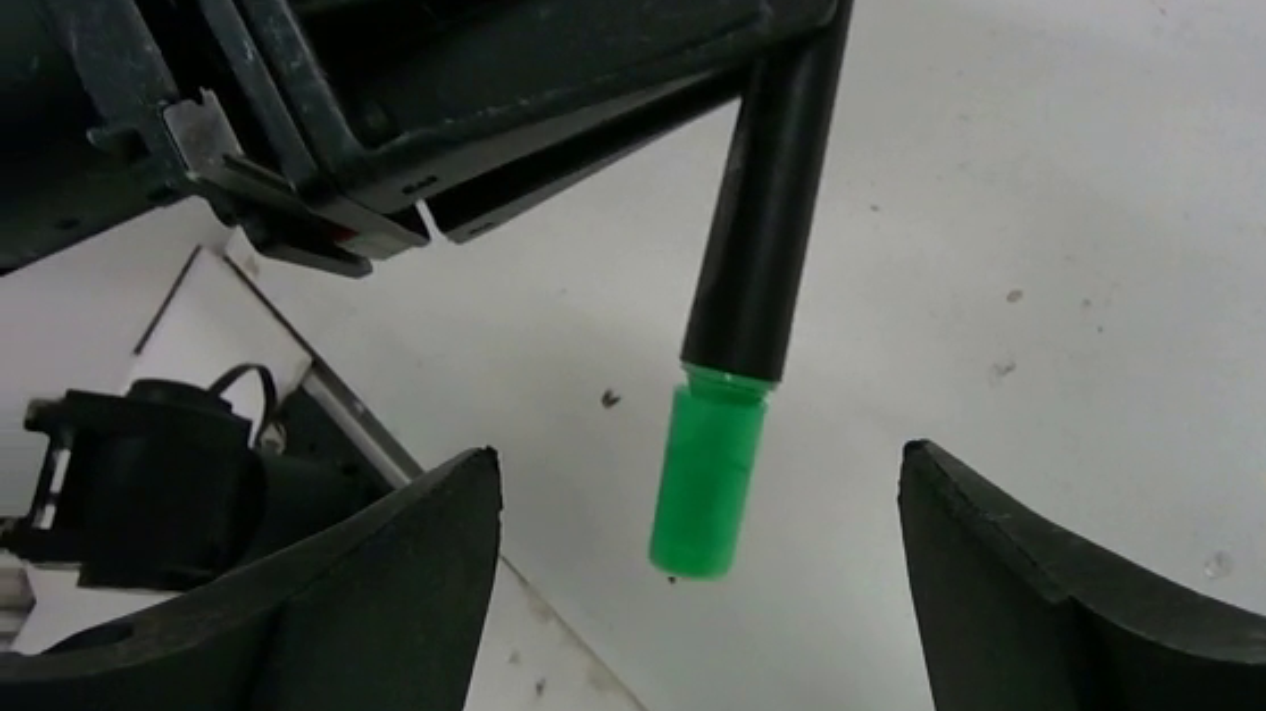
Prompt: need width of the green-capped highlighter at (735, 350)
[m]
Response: 0.016 m

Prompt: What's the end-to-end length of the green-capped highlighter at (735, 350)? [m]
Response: 0.092 m

